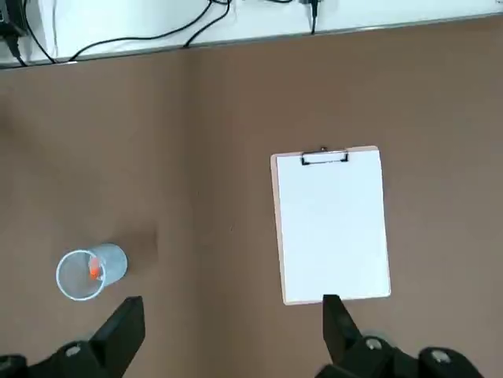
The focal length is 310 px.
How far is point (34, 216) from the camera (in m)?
0.64
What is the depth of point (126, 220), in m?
0.63
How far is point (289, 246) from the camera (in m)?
0.62
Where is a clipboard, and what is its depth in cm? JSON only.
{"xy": [328, 201], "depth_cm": 62.5}
